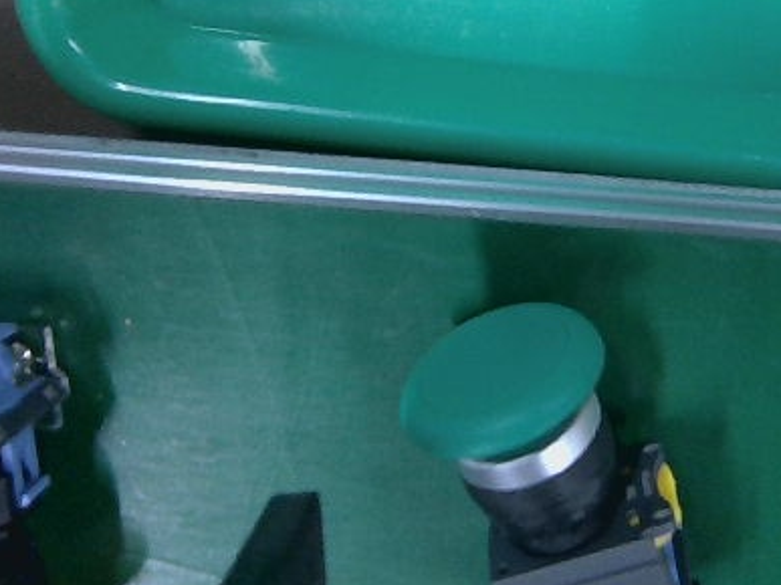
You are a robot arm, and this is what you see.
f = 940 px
* **sideways and up-down end effector shift to the green button:** Left: 1.6 centimeters, up: 1.7 centimeters
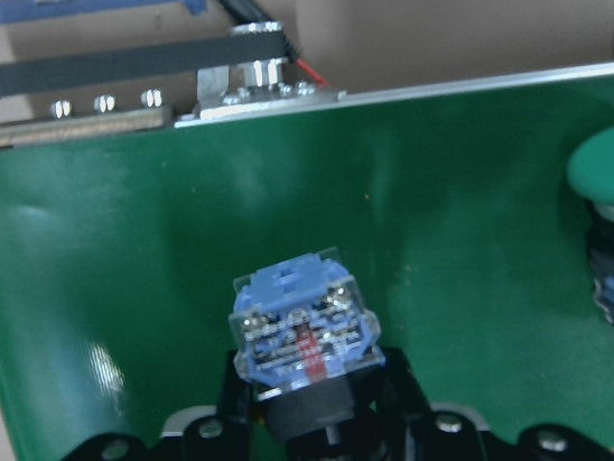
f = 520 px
* **sideways and up-down end effector shift to the green mushroom-capped push-button:** Right: 9.2 centimeters, up: 6.6 centimeters
